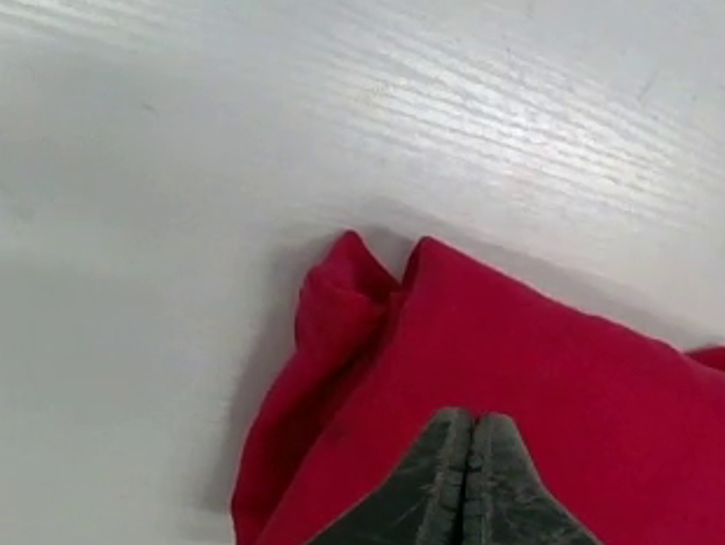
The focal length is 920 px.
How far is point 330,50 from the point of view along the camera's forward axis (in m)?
0.250

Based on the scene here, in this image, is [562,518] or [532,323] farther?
[532,323]

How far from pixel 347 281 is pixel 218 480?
0.070 meters

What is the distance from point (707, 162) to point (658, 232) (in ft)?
0.094

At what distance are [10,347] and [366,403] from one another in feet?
0.292

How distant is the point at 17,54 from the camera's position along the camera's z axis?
0.230 m

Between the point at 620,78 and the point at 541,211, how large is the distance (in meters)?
0.048

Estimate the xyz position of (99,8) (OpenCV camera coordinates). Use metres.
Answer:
(-0.061, -0.062, 0.233)

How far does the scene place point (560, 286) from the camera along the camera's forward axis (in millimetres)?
284

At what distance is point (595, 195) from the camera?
0.922 feet

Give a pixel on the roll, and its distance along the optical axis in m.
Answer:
[644,433], 0.258 m

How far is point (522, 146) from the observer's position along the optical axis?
27.0cm

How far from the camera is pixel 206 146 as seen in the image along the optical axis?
0.246m

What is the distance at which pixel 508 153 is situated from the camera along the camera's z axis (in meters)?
0.270

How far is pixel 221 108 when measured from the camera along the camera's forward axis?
0.802 feet

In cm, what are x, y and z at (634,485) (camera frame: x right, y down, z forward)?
(8.1, 6.3, 26.1)

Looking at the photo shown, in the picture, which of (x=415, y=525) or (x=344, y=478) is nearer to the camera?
(x=415, y=525)

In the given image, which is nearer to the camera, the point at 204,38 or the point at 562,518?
the point at 562,518
